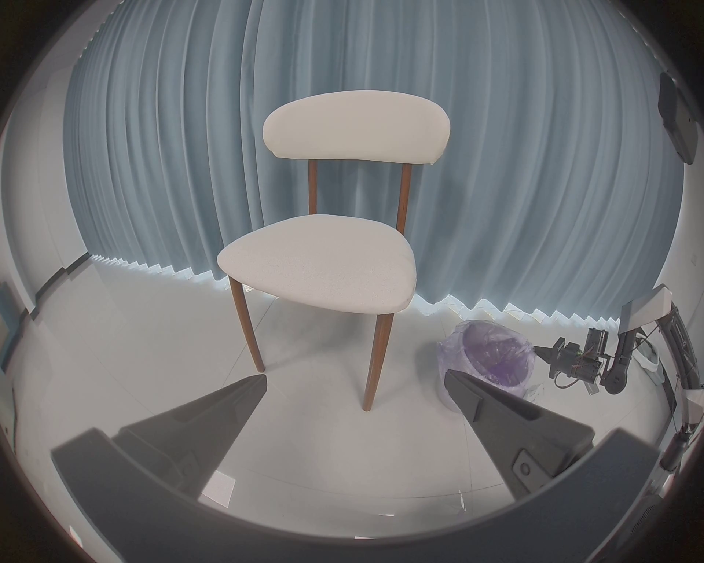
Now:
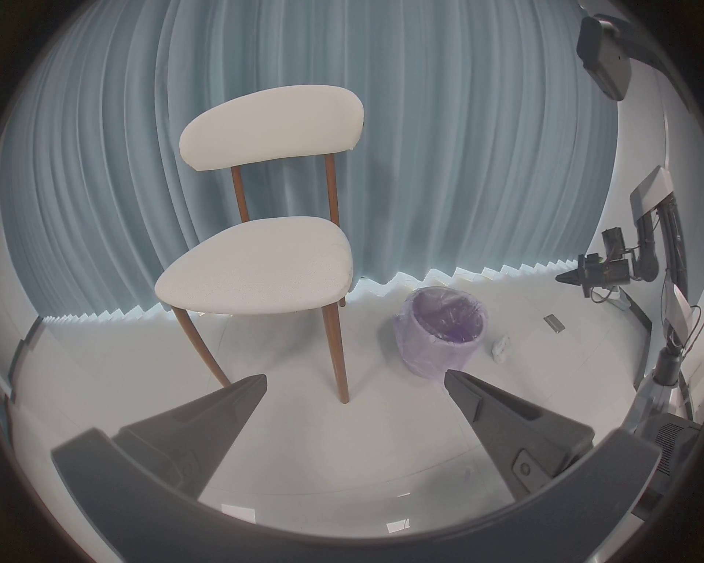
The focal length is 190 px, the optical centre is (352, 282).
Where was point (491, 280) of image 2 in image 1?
[539, 324]
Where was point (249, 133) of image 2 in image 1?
[333, 130]
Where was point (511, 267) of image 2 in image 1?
[562, 314]
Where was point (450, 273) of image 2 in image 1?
[500, 307]
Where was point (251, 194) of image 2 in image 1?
[323, 188]
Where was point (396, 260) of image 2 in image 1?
[450, 282]
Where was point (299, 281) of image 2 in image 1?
[363, 284]
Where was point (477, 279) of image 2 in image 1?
[526, 320]
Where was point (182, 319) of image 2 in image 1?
[236, 290]
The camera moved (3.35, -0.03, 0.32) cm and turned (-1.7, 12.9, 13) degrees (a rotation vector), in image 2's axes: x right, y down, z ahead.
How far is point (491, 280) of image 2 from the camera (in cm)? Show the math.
Match in image 1: (539, 324)
Lens distortion: too large to triangulate
Estimated depth ≈ 103.2 cm
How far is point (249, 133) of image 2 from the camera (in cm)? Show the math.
Match in image 1: (333, 130)
Lens distortion: too large to triangulate
Estimated depth ≈ 34.4 cm
